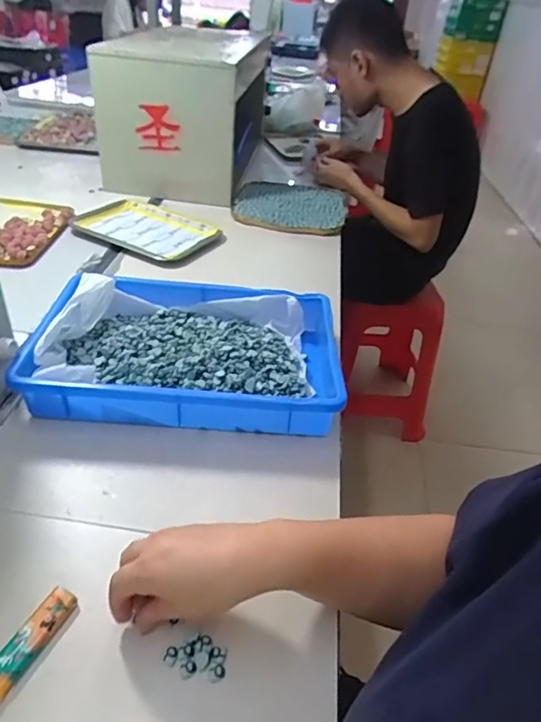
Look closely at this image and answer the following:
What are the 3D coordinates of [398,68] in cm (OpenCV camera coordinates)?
(30.1, -68.9, 117.7)

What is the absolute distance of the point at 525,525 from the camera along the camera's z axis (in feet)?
0.86

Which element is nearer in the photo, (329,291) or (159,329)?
(159,329)

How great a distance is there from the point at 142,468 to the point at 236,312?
0.29 meters

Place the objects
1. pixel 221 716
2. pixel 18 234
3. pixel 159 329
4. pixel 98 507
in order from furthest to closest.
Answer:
pixel 18 234, pixel 159 329, pixel 98 507, pixel 221 716

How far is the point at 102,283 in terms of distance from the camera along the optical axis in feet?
2.19

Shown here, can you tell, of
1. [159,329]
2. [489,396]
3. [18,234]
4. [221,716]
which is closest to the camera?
[221,716]

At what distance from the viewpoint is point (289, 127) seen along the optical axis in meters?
1.78

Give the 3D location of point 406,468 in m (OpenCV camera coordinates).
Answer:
(0.476, 0.377, 1.750)

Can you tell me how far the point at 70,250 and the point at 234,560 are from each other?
0.73 m

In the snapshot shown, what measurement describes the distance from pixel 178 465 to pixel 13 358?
216mm

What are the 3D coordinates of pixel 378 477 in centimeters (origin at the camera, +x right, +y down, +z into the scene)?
(37.6, 40.5, 174.4)

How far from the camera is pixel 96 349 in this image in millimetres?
643

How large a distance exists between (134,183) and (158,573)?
1.10 metres

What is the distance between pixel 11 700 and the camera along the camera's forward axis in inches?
13.74

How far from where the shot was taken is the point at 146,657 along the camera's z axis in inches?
14.93

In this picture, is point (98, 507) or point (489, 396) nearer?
point (98, 507)

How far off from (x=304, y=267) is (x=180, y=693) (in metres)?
0.89

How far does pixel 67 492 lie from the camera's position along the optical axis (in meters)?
0.49

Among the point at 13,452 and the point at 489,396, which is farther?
the point at 489,396

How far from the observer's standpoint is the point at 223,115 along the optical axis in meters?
1.02

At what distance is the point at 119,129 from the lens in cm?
112.7

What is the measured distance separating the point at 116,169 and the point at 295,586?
1135 mm
